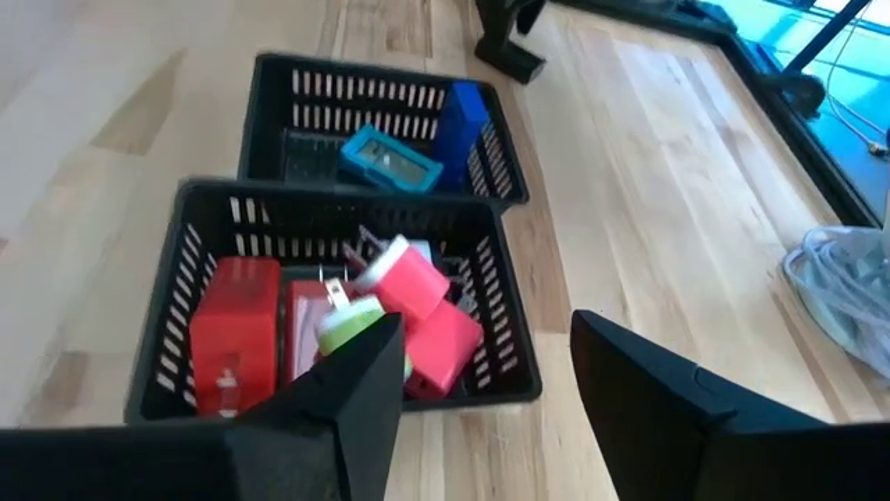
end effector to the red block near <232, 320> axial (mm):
46
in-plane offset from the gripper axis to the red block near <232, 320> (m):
left by 0.090 / down by 0.025
